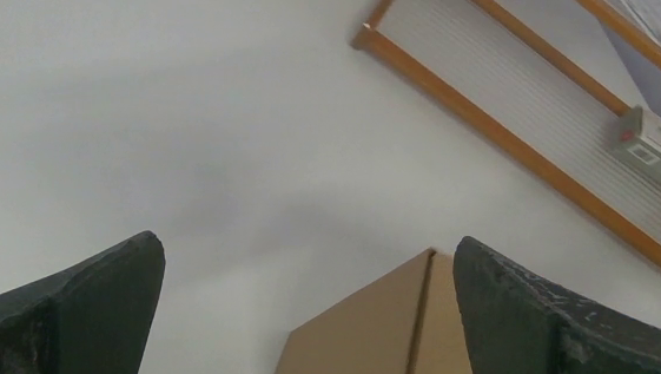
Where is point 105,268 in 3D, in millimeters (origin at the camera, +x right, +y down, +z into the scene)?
(-50, 18, 111)

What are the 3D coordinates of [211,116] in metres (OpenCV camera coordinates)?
(-0.094, -0.056, 0.399)

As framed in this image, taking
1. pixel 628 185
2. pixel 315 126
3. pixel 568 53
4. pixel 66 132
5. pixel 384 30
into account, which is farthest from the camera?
pixel 568 53

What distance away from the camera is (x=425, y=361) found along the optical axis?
188 mm

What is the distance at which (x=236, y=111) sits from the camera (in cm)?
41.1

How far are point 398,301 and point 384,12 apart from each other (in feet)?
1.102

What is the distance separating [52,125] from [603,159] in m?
0.549

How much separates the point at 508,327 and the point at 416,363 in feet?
0.297

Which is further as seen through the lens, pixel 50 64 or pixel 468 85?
pixel 468 85

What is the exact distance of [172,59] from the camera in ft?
1.331

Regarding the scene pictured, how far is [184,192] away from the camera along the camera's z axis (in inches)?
14.42

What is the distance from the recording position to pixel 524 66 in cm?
58.3

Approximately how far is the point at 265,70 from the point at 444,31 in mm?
220

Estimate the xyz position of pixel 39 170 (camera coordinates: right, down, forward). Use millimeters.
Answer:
(-192, -11, 332)

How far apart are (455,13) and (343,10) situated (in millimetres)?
142

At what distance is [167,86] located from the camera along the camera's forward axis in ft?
1.295

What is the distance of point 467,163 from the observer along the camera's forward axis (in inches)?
19.30

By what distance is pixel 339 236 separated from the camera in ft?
1.323

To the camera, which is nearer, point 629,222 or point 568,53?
point 629,222

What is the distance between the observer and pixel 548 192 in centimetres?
51.9

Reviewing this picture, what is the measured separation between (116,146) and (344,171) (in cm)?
17.9

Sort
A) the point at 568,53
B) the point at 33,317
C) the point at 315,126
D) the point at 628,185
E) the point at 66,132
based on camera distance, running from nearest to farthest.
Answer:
1. the point at 33,317
2. the point at 66,132
3. the point at 315,126
4. the point at 628,185
5. the point at 568,53

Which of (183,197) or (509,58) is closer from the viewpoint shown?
(183,197)
